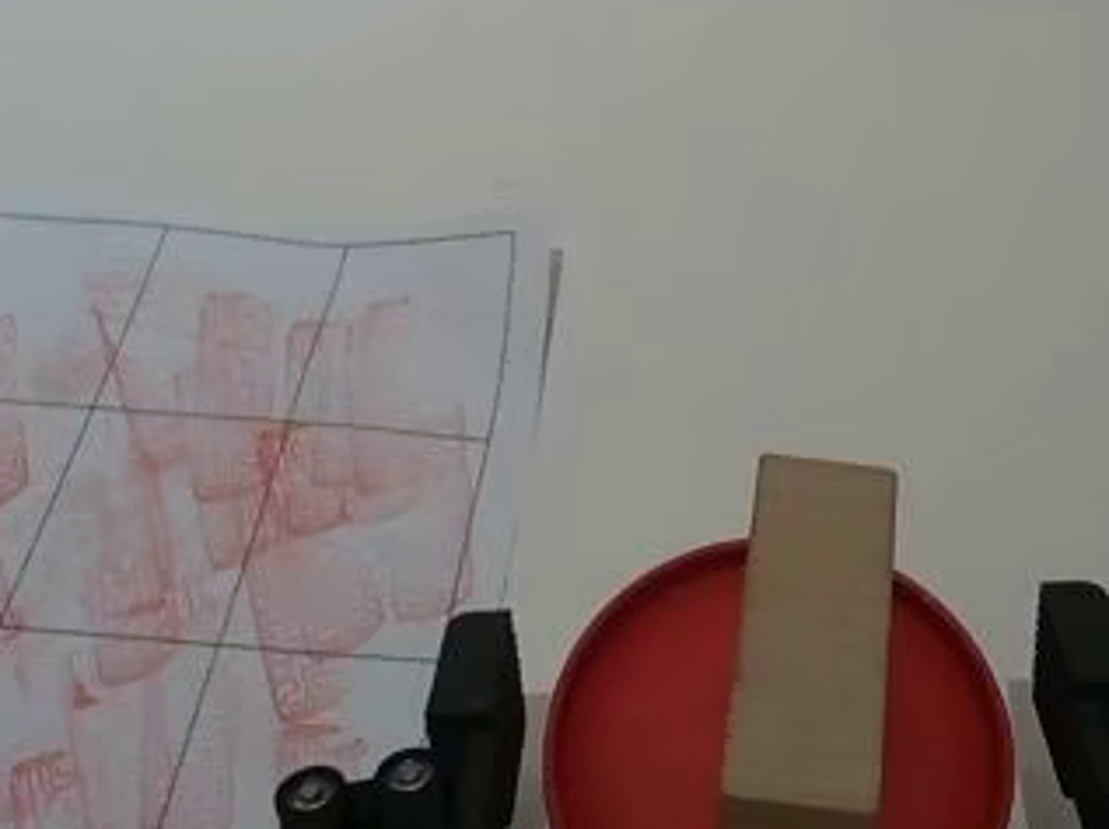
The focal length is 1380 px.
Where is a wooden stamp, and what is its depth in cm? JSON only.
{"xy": [813, 659], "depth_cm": 17.0}
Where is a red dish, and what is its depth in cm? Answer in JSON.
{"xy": [624, 764], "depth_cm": 19.1}
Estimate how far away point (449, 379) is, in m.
0.24
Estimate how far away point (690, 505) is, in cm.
22.6
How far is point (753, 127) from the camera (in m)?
0.27
